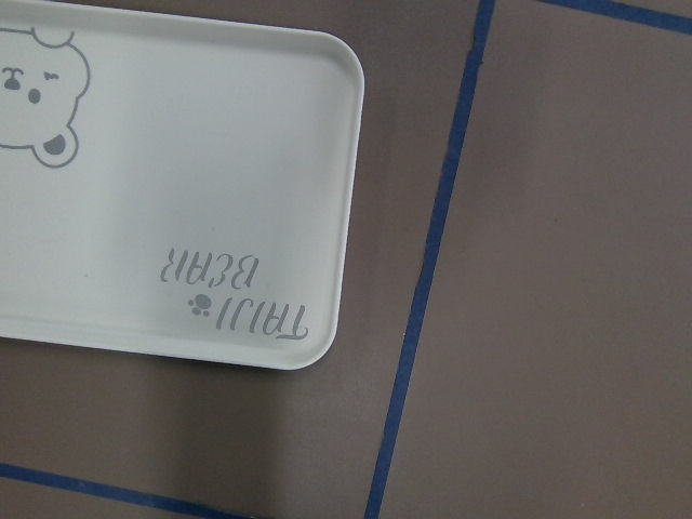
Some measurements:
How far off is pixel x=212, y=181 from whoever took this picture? About 34.0cm.
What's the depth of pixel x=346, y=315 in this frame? About 34.8cm.
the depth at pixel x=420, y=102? About 33.5cm.
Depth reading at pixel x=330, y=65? About 33.1cm.
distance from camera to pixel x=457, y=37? About 33.2cm.
